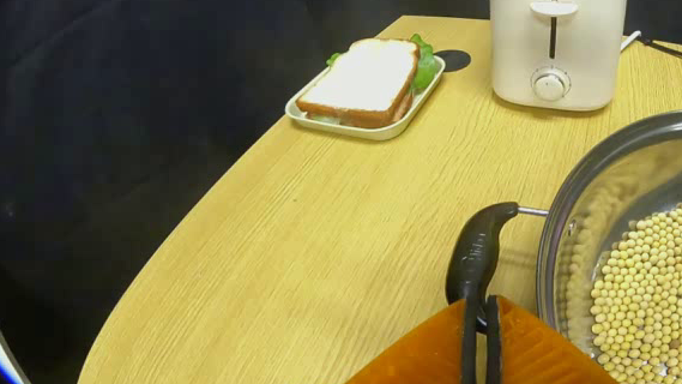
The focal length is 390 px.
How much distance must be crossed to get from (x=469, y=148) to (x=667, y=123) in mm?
164

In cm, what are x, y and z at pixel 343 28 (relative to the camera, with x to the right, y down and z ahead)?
(-1.5, -33.2, 65.2)

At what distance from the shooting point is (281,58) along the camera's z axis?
0.652m

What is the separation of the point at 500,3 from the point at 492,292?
0.246m

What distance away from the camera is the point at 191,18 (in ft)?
1.743

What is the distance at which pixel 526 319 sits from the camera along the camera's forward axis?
11.6 centimetres

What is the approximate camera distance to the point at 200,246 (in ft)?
1.004

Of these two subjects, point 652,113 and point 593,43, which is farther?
point 652,113

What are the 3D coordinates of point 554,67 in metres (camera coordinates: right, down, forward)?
(0.170, -0.117, 0.263)

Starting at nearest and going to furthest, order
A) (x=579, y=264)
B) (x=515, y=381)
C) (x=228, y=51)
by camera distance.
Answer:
(x=515, y=381) < (x=579, y=264) < (x=228, y=51)

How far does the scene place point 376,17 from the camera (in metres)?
0.610

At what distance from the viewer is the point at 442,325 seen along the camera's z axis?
0.121 m

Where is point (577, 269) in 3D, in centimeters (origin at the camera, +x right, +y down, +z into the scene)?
(12.3, 5.2, 17.6)

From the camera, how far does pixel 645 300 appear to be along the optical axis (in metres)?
0.163

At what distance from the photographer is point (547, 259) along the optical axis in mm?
153

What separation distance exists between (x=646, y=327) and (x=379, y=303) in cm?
16.0

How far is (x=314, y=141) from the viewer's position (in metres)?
0.364

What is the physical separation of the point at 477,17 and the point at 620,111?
1.135 ft

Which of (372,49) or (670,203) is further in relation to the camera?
(372,49)

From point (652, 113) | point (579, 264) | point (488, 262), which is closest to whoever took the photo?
point (488, 262)

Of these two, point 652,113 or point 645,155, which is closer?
point 645,155

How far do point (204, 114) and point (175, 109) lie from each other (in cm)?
5.6

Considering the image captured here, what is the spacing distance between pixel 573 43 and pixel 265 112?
55.5 cm
